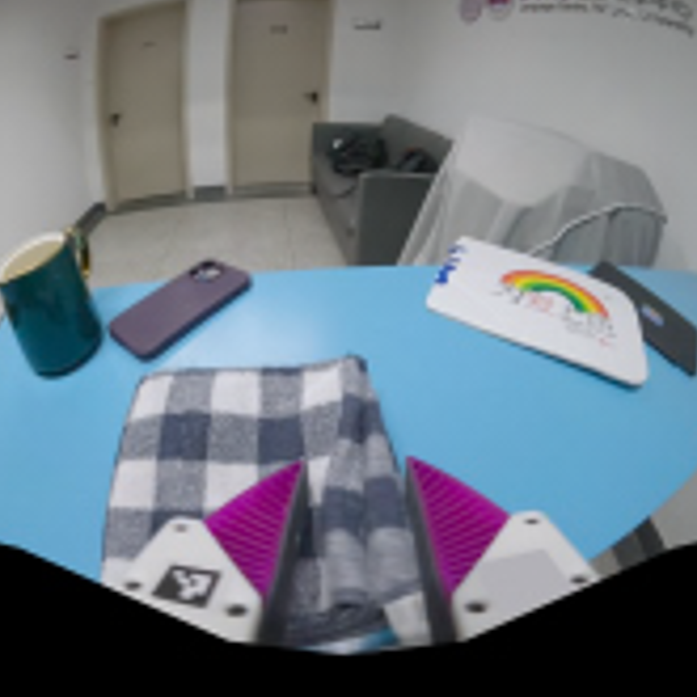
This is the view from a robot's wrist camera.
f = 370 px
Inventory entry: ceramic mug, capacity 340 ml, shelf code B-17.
Prompt: how far is it the surface at [635, 331] to the plaid towel @ [234, 462]
Measure in cm.
Response: 49.6cm.

Prompt: what depth is the surface at [221, 601] at
Measure in cm.
Response: 6.7cm.

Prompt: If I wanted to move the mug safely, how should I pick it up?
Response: Hold it by its handle or around the body and keep it upright in case there is something inside.

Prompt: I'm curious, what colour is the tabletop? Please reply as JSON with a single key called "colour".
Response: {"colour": "light blue"}

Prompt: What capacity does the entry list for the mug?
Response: 340 ml

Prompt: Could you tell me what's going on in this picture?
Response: A gripper with two magenta ribbed fingers is reaching over a checked cloth on a table. A mug, a phone and a white board-like item with a rainbow on it are also on the table. Behind it are two closed doors, a sofa with dark items on it and something draped in a pale translucent cover.

Prompt: From the camera, how far is the surface at [344, 340] (cm)?
Response: 36.7cm.

Prompt: what depth is the plaid towel @ [234, 462] at
Measure in cm.
Response: 21.3cm.

